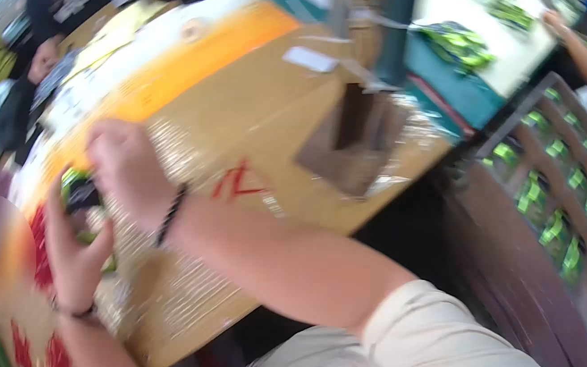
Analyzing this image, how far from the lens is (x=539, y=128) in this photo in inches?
13.82

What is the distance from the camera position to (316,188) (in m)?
0.326

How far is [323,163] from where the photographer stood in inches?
12.92

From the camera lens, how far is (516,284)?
377 mm

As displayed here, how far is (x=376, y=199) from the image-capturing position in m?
0.321

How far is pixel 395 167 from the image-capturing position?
33.3 centimetres

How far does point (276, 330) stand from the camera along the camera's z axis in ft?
1.782

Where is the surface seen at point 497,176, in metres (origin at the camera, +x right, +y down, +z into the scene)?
(0.297, -0.012, 0.325)

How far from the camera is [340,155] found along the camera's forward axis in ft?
1.066

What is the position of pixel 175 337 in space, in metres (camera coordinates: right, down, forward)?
(-0.155, 0.187, 0.282)

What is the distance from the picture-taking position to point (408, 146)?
1.124 feet

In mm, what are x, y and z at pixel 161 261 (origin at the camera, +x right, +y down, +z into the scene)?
(-169, 95, 306)
